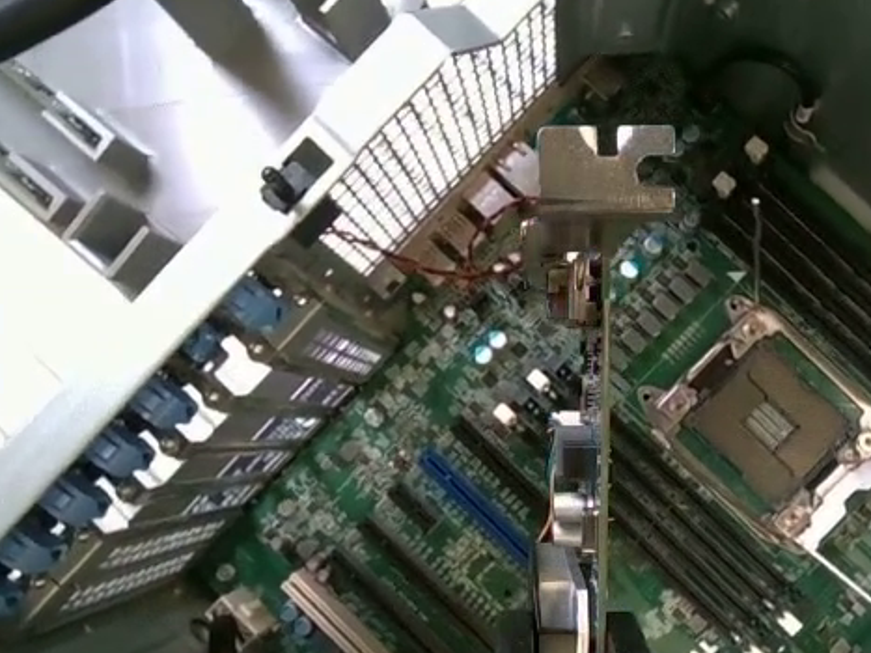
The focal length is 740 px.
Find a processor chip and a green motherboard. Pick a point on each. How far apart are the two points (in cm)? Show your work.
Processor chip: at (761, 418), depth ~ 32.0 cm
Green motherboard: at (418, 497), depth ~ 33.3 cm
Offset across the image ~ 15.5 cm
Depth offset = 33.3 - 32.0 = 1.3 cm
Straight-line distance = sqrt(offset across the image**2 + depth offset**2) = sqrt(15.5**2 + 1.3**2) = 15.6 cm
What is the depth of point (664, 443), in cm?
32.3
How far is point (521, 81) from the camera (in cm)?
26.6
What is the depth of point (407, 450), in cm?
33.4
